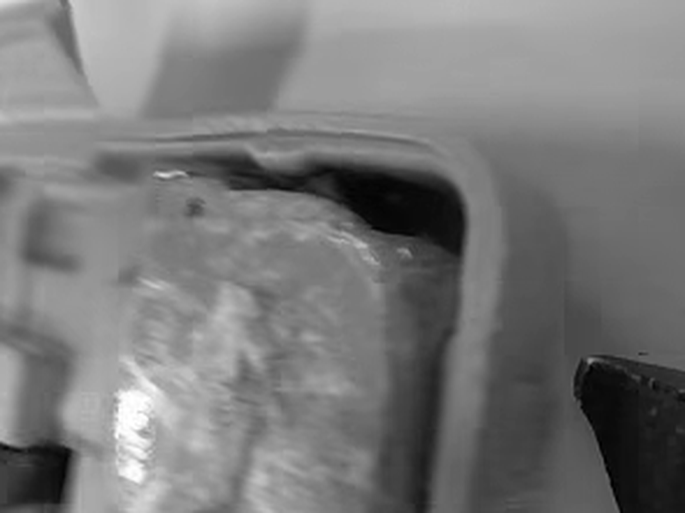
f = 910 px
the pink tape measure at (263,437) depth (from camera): 110 mm
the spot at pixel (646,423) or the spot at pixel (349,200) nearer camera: the spot at pixel (646,423)
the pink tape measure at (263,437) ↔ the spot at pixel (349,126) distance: 38 mm
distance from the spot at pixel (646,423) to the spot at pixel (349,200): 47 mm
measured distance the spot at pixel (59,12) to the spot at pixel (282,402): 80 mm
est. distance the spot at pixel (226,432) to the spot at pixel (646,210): 55 mm
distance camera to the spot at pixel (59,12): 147 mm
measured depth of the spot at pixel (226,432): 114 mm
